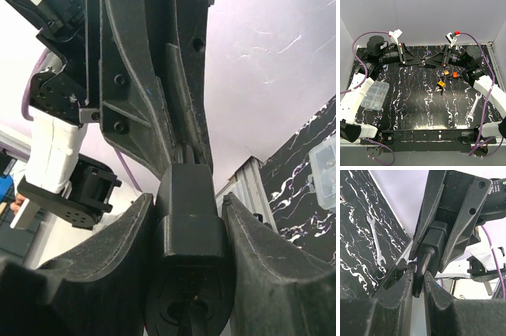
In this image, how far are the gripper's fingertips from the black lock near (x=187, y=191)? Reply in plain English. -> The straight-line distance between the gripper tips and the black lock near (x=187, y=191) is 2.6 centimetres.
